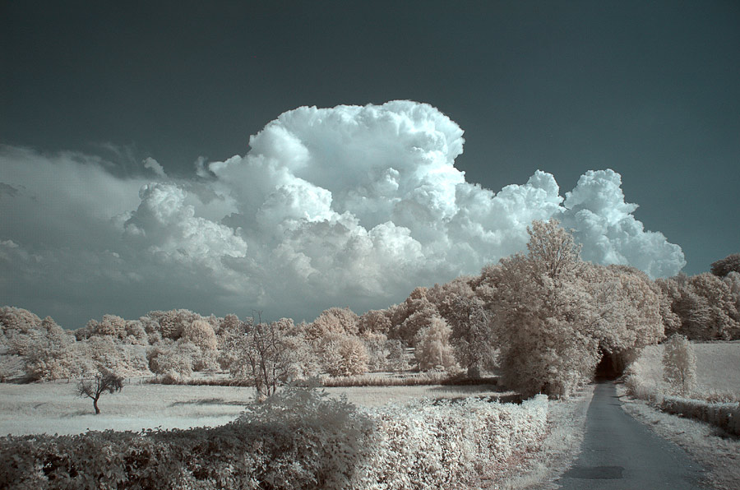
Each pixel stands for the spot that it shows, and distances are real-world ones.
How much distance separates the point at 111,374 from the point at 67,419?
10432 mm

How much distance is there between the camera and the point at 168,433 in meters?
4.66

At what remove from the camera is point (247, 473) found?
4684 millimetres

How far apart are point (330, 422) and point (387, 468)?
4.34 feet

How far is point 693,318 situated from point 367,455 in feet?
266

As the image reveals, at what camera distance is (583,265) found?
998 inches

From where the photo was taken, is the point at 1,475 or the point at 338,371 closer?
the point at 1,475

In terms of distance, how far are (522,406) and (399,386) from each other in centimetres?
2998

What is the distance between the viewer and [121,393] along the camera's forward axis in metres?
39.5

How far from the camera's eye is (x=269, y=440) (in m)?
5.11

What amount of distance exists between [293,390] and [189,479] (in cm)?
238

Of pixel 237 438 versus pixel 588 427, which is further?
pixel 588 427

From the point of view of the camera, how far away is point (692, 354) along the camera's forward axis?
31422mm

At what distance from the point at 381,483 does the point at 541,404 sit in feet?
39.5

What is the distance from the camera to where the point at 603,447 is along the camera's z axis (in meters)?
11.6

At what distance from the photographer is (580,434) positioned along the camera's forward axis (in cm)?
1372

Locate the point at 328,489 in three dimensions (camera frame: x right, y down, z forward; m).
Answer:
(-0.57, 3.38, 5.53)

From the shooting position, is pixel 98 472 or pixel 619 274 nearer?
pixel 98 472

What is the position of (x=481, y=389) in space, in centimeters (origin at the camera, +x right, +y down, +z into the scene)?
(1019, 1319, 3662)

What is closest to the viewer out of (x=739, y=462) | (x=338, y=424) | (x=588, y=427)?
(x=338, y=424)

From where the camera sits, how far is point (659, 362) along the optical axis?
5012 cm

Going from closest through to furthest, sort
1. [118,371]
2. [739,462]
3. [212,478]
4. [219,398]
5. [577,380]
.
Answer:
[212,478] → [739,462] → [577,380] → [219,398] → [118,371]

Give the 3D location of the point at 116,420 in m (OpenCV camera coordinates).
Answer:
(-15.93, 11.02, 25.16)
